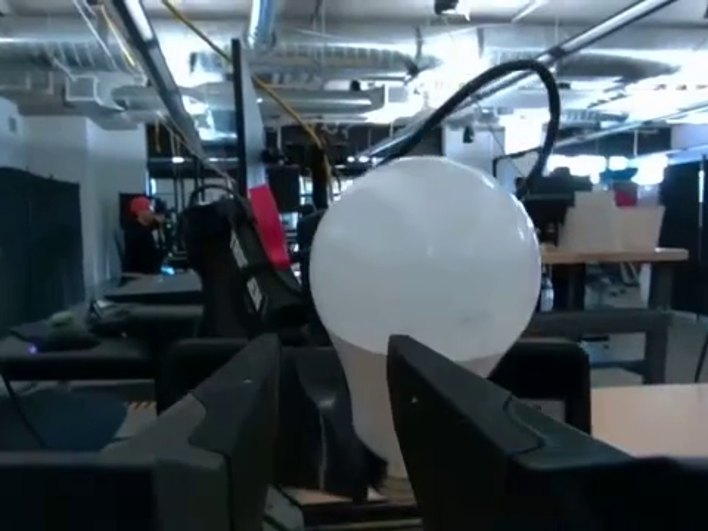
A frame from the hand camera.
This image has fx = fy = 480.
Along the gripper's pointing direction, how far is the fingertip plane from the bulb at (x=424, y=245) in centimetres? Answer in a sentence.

The approach-axis offset between the TCP and the bulb is 2.6 cm.

